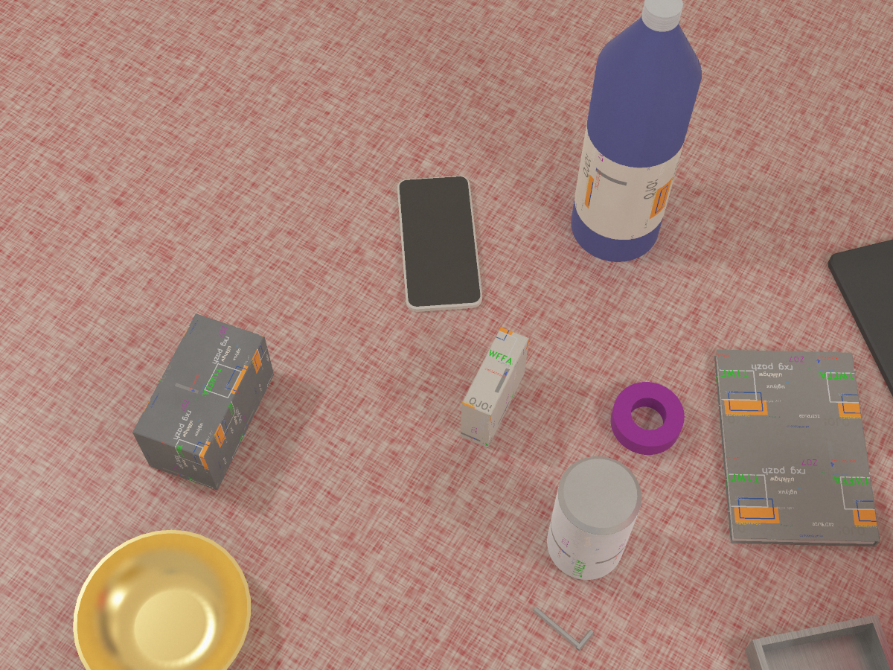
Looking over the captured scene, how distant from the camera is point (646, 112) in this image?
1038mm

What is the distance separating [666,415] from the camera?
1.141 meters

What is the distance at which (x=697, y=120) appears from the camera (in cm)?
132.5

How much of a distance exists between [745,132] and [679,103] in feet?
0.999

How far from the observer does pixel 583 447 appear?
1.146m

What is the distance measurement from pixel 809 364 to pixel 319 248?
0.480m

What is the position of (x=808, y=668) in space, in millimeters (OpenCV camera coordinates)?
(300, 276, 1048)

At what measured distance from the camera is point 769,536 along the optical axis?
1092 mm

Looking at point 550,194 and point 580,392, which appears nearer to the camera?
point 580,392

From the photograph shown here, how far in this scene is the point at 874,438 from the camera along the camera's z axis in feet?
3.779

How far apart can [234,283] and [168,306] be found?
0.067 meters

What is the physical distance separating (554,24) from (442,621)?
67.5 centimetres

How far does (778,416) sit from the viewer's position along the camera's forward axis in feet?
3.763

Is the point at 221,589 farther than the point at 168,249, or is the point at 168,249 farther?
the point at 168,249

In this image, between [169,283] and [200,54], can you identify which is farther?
[200,54]

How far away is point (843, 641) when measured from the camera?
41.70 inches

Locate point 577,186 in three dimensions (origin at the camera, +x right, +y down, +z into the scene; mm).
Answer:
(125, -141, 1200)
